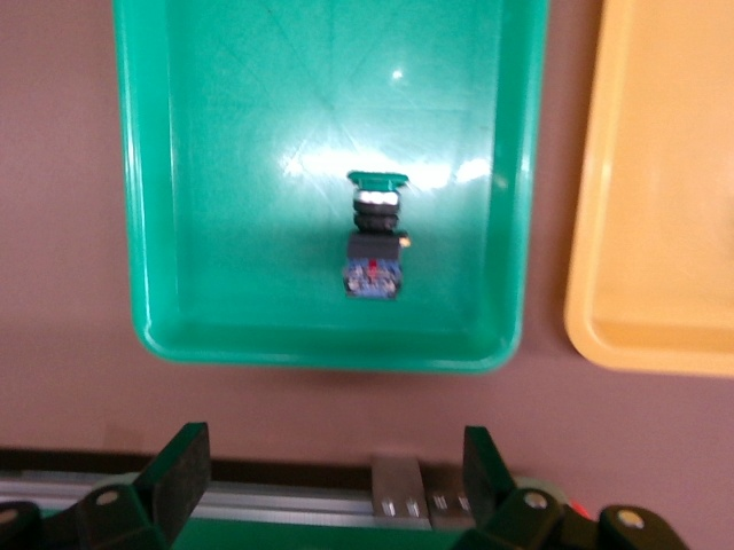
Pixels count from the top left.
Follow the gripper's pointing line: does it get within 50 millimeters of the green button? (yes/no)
no

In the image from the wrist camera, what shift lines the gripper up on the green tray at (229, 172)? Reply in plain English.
Needs 81 millimeters left and 113 millimeters up to point at the green tray at (229, 172).

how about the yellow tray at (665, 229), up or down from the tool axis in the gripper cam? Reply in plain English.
The answer is up.

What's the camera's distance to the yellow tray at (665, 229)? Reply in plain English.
Approximately 293 millimeters.

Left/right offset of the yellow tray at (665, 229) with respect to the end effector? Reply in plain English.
Best guess: 209 millimeters right.

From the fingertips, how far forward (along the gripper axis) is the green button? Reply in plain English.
About 116 millimeters.

